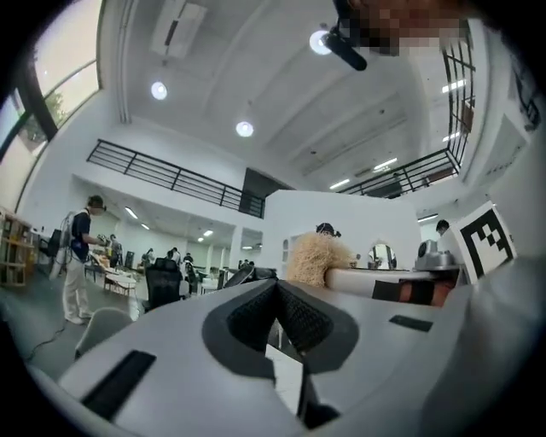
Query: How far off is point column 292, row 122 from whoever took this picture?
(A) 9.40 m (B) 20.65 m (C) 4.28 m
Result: C
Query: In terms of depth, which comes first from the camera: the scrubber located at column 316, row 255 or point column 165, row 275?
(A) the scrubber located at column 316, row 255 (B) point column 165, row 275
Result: A
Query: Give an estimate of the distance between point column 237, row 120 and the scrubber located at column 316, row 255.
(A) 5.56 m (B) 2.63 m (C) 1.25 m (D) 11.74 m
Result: A
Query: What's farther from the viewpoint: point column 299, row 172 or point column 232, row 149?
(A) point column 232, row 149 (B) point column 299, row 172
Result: B
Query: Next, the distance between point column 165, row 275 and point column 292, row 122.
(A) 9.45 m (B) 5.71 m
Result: B
